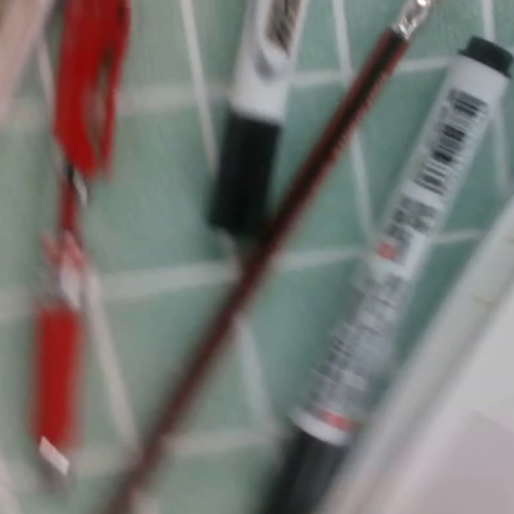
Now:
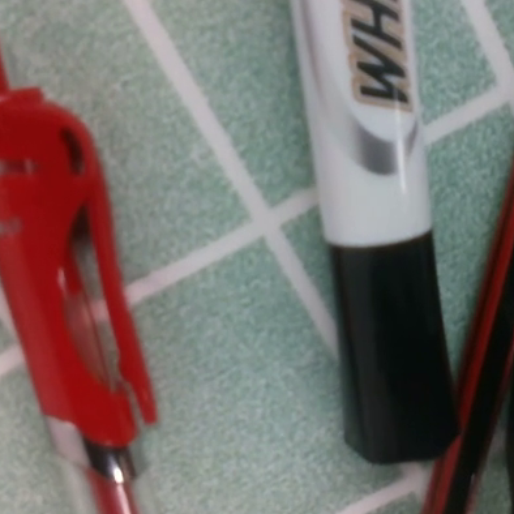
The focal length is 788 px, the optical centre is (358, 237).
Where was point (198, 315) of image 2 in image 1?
[146, 126]
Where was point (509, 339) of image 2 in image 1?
[301, 199]
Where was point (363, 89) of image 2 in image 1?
[269, 35]
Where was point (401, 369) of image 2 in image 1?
[240, 182]
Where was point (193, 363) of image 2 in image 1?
[133, 150]
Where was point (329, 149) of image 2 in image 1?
[245, 59]
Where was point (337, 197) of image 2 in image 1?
[240, 84]
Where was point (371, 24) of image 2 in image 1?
[285, 9]
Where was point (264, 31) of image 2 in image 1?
out of view
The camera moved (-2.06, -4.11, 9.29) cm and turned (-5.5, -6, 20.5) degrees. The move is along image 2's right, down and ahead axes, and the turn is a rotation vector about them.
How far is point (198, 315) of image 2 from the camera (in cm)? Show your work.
In image 1: (146, 126)
Lens distortion: small
With the camera's turn undone = (146, 126) rotated by (5.5, 6, -20.5) degrees = (190, 119)
Shift in y = 119 − 315 = -196 px
Pixels from centre = 119 − 237 = -118 px
Depth = (focal length × move down − pixels from centre × move ahead) ÷ shift = (788 × (-4.11) − (-118) × 9.29) ÷ (-196) = (-3238.68 − (-1096.22)) ÷ (-196) = -2142.46 ÷ (-196) = 10.9 cm
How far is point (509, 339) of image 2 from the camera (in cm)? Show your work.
In image 1: (301, 199)
Lens distortion: small
With the camera's turn undone = (301, 199) rotated by (5.5, 6, -20.5) degrees = (359, 132)
Shift in y = 132 − 339 = -207 px
Pixels from centre = 132 − 237 = -105 px
Depth = (focal length × move down − pixels from centre × move ahead) ÷ shift = (788 × (-4.11) − (-105) × 9.29) ÷ (-207) = (-3238.68 − (-975.45)) ÷ (-207) = -2263.23 ÷ (-207) = 10.9 cm
